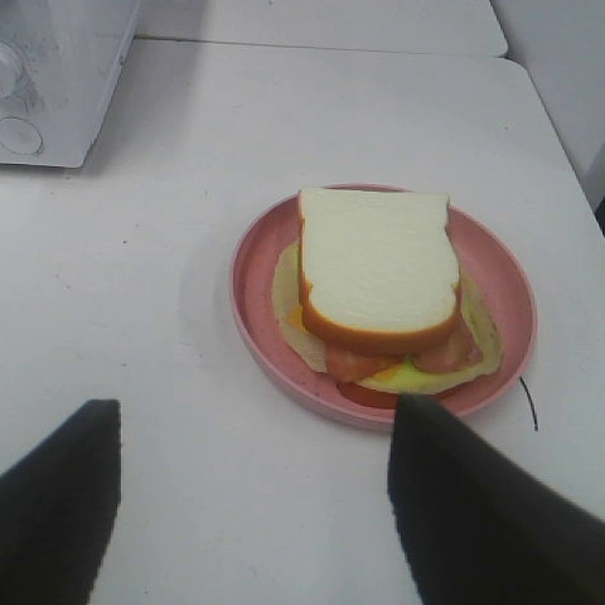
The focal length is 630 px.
So is the round pink plate near (x=261, y=246) left of the fingers, or right of them?
Right.
I want to know the distance between the gripper fingertips and the sandwich near (x=377, y=281). Use centimeters.
Around 29.0 cm.
I want to know how far the round pink plate near (x=261, y=246) is from the camera. Use centimeters.
Around 45.6 cm.
